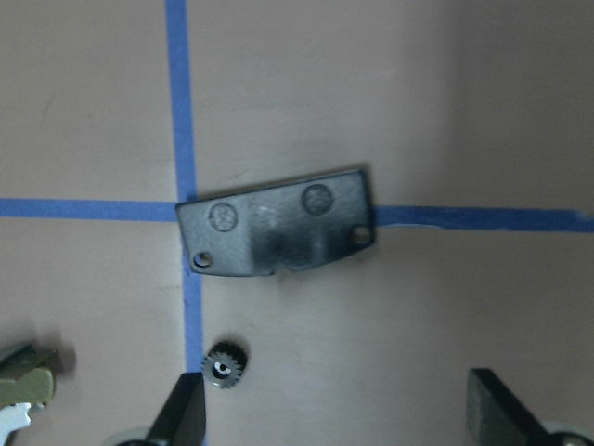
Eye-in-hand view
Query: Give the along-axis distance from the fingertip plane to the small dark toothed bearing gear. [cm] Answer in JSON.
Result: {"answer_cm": 6.0}
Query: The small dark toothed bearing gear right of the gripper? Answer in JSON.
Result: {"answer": false}
